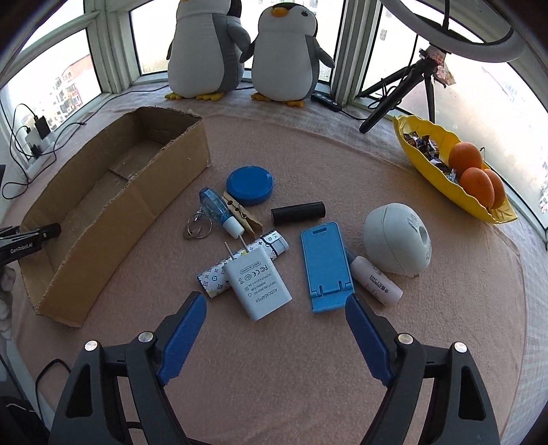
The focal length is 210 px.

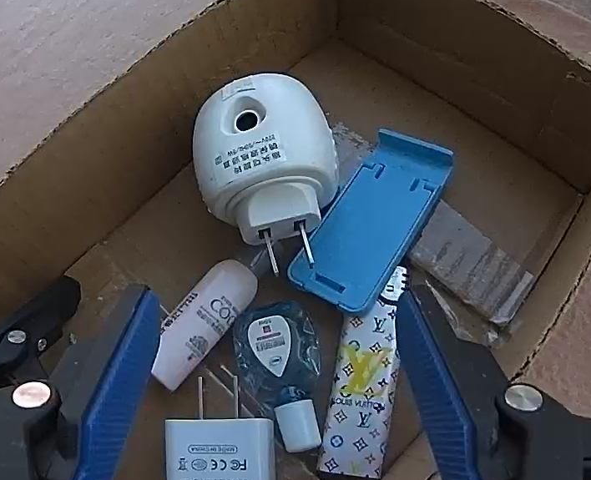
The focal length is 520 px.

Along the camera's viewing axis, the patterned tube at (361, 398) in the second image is 175 millimetres out.
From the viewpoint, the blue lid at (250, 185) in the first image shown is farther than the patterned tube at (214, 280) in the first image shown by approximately 49 millimetres.
